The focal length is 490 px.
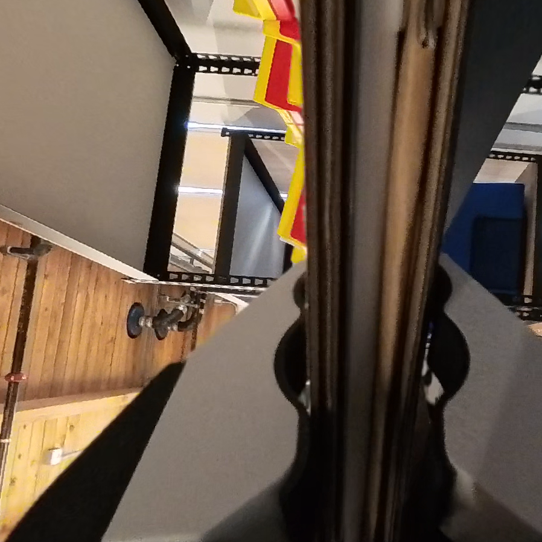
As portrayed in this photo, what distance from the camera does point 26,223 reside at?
0.85 metres

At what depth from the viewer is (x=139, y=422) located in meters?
0.09

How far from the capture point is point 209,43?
56.06 inches

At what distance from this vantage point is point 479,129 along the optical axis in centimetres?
35.5

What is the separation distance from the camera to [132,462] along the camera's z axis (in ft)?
0.26

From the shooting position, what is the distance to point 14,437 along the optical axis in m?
3.54

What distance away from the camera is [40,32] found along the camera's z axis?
896mm
